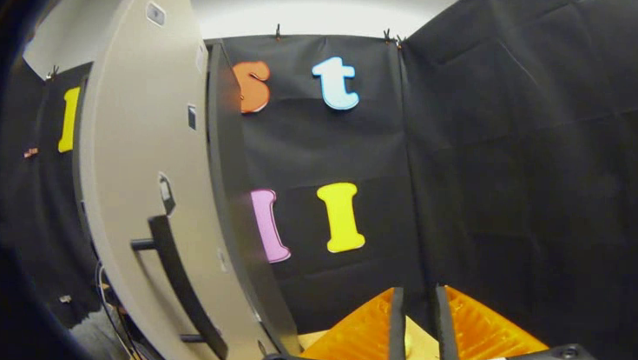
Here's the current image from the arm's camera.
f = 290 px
In this image, is the spot at pixel 608,250 over 790 millimeters away from the camera? Return a boolean. false
Depth of the spot at pixel 628,56 from the viewer? roughly 250 millimeters
How far is it from the spot at pixel 597,84 over to the spot at pixel 628,56? roughly 122 millimeters
What is the depth value of the spot at pixel 324,53? roughly 1116 millimeters
What depth would a depth sensor at the camera report for the spot at pixel 279,148? roughly 1042 millimeters
In the actual world, the spot at pixel 324,53 is how far from the spot at pixel 411,134? roughly 563 millimeters
Estimate how far from the lens the spot at pixel 411,134 is. roughly 1120 millimeters
From the camera, how far is the spot at pixel 503,242? roughly 713 millimeters
